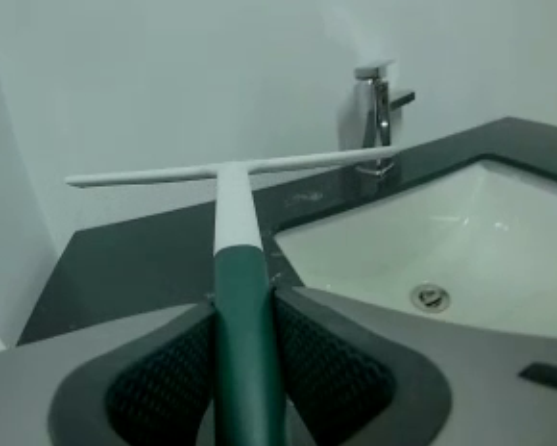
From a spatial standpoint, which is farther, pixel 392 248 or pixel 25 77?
pixel 392 248

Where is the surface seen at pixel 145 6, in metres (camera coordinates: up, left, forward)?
(0.282, 0.174, 0.287)

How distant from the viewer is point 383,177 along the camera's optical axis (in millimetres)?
463

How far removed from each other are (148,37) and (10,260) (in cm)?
34.0

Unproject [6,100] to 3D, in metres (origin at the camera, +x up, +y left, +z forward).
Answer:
(0.147, 0.368, 0.267)

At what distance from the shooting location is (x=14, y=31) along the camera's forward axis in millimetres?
231

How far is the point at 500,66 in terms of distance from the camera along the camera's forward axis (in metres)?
0.596

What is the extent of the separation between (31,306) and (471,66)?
0.929 metres

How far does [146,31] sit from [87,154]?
196mm

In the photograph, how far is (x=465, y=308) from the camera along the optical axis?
0.394m

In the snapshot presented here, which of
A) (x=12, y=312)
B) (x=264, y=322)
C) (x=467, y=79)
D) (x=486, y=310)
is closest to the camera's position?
(x=264, y=322)

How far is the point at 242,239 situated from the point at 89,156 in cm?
35.6

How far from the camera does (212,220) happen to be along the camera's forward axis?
1.312ft

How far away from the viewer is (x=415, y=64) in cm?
49.4

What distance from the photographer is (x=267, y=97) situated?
416mm

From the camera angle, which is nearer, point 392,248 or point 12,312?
point 12,312

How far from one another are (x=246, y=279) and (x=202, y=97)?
34.6 centimetres

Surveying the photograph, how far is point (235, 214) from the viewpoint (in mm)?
129

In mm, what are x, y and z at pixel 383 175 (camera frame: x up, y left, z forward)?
(73, -175, 471)

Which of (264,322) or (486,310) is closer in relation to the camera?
(264,322)

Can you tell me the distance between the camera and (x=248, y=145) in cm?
43.9

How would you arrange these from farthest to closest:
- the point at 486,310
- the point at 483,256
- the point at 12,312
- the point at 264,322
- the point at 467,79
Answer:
1. the point at 467,79
2. the point at 483,256
3. the point at 486,310
4. the point at 12,312
5. the point at 264,322

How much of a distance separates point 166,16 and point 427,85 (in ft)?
1.688
